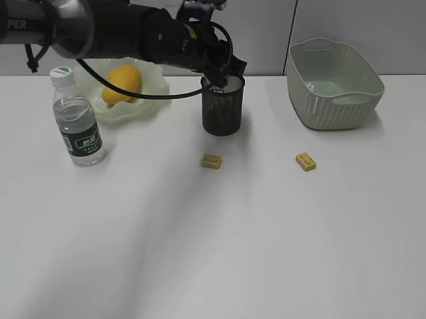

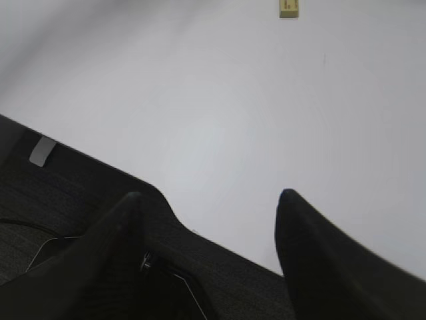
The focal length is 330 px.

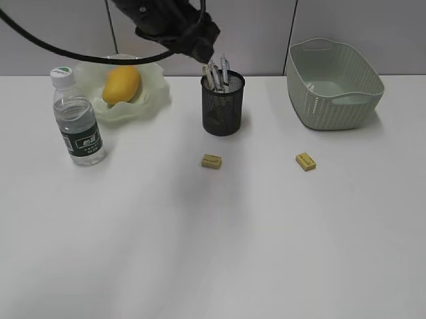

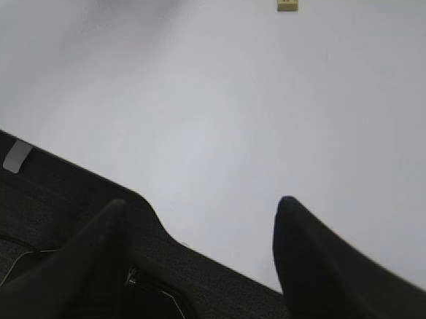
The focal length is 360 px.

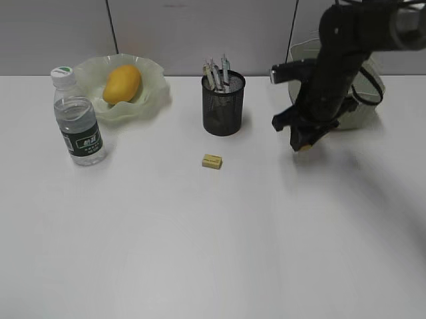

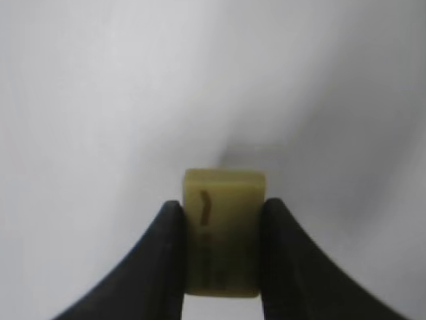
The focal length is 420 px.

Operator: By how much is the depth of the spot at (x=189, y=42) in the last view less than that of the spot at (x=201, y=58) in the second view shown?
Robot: 25.2 cm
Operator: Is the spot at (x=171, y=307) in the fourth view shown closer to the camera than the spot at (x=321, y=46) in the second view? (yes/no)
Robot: no
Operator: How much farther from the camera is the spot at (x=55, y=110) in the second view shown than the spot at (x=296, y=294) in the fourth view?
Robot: 27.5 cm
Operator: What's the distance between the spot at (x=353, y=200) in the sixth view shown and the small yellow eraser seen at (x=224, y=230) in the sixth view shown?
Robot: about 6.6 cm
